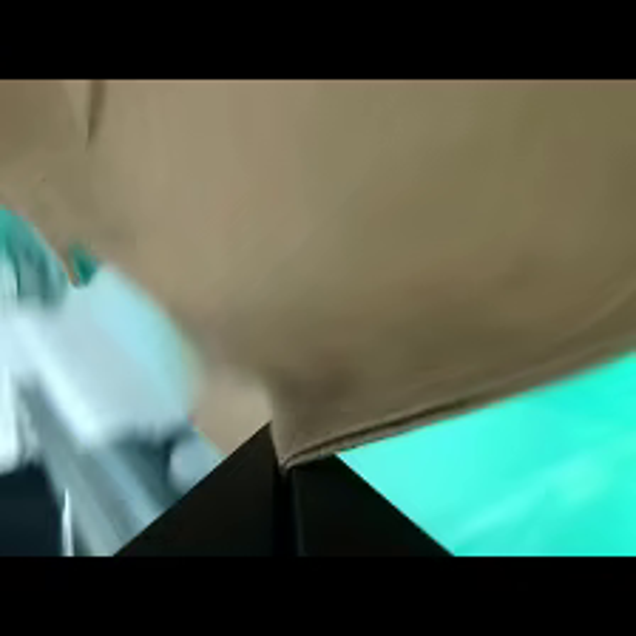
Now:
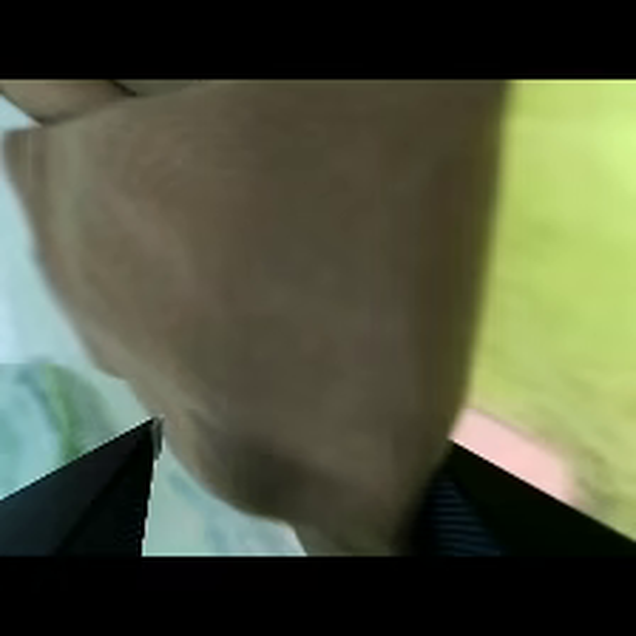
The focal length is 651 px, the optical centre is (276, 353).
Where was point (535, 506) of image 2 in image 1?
on the gripper
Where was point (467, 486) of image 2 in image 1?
on the gripper
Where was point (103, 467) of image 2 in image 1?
on the gripper
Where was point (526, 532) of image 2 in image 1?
on the gripper
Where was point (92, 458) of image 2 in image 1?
on the gripper
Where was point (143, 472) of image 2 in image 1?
on the gripper
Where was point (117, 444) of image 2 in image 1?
on the gripper
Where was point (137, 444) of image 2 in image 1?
on the gripper
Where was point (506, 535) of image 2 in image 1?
on the gripper
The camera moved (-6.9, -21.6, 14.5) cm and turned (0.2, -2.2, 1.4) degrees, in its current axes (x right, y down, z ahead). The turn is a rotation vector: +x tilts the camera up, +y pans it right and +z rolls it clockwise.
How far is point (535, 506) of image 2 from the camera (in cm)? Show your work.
Same point in image 1: it moves with the camera, so can't triangulate
Depth by eye ≈ 14.0 cm
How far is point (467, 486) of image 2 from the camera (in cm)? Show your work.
Same point in image 1: it moves with the camera, so can't triangulate
Depth by eye ≈ 15.4 cm
